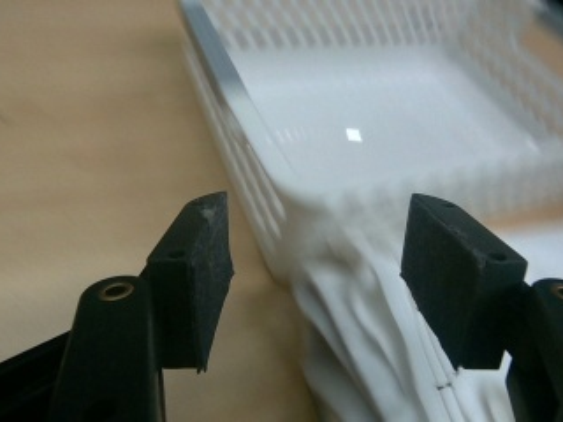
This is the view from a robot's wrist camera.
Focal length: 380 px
1. Is the spot at pixel column 509, row 53 less than 30 in out from the lens?
yes
2. Can you tell how far the spot at pixel column 34, row 315 is from the camera? (in inches) Digits only.
7
3. For this image, determine the depth of the spot at pixel column 512, row 197. (in inches) Digits only.
9
4. Of the two, the spot at pixel column 80, row 51 and the spot at pixel column 136, row 162, which one is farther back?
spot at pixel column 80, row 51
5. depth from camera for the spot at pixel column 379, row 217
(in inches) Digits only.
7
6. please estimate depth for the spot at pixel column 16, row 152
(in inches) Digits only.
9
